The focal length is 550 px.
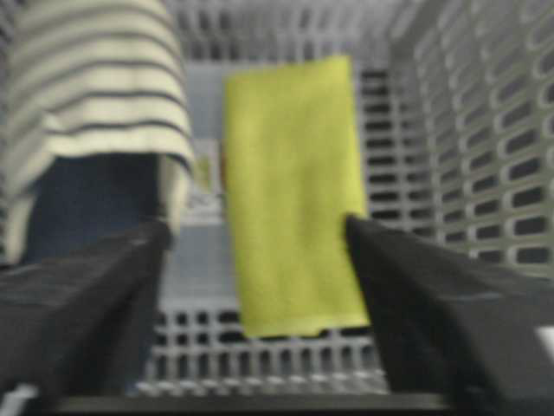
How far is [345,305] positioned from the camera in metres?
0.27

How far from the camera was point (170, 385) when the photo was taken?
13.99 inches

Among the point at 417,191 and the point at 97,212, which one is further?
the point at 417,191

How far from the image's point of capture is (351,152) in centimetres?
29.5

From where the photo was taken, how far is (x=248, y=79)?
311 millimetres

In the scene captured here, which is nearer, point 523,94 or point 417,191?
point 523,94

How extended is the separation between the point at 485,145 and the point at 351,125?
90 millimetres

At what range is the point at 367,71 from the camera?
424 millimetres

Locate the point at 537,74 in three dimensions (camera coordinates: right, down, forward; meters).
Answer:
(0.137, -0.066, 0.277)

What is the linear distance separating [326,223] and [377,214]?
13.9cm

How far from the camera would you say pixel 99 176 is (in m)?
0.30

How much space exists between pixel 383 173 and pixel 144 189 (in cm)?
19.3

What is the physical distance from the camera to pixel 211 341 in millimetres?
375

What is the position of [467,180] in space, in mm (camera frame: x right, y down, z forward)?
(127, -15, 350)

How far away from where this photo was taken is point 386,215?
414 mm

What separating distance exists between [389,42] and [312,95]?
0.15 m

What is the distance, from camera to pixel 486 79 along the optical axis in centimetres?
32.2

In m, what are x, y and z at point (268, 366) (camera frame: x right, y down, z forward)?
(0.001, 0.110, 0.374)

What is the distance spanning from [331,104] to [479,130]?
0.10 m

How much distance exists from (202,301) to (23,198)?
0.11 m
